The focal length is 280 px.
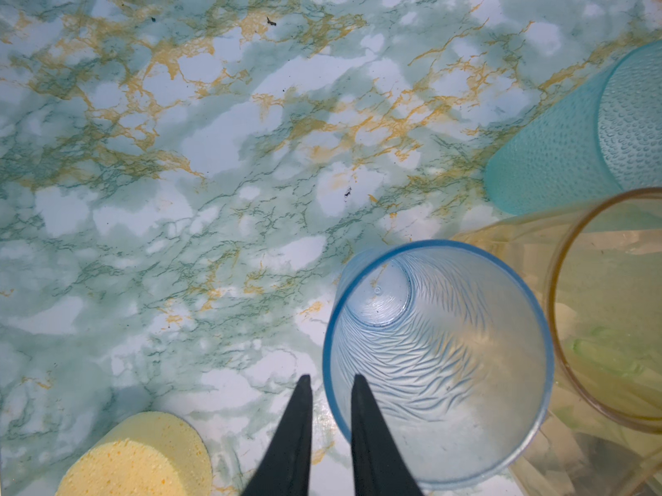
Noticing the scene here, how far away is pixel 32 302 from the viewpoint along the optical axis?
0.24m

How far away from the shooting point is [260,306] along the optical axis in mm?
243

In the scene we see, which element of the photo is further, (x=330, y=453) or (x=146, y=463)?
(x=330, y=453)

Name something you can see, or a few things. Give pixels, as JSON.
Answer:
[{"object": "amber tumbler", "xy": [624, 309]}, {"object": "blue tumbler", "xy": [440, 365]}]

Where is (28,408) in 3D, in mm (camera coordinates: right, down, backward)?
(-258, 127, -246)

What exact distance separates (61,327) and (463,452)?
0.31 meters

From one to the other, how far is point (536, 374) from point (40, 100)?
393mm

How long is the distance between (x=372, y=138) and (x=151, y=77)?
202 mm

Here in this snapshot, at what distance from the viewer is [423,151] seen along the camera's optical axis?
238 millimetres

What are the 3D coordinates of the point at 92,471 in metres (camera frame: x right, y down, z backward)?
(-0.172, 0.150, -0.211)

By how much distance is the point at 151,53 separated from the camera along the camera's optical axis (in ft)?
0.77

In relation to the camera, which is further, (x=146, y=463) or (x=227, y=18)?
(x=227, y=18)

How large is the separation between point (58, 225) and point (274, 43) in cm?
24.0

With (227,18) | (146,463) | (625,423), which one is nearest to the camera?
(625,423)

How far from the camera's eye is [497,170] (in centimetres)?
21.5

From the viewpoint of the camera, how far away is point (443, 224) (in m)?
0.24

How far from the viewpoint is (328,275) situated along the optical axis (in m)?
0.24

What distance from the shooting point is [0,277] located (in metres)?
0.24
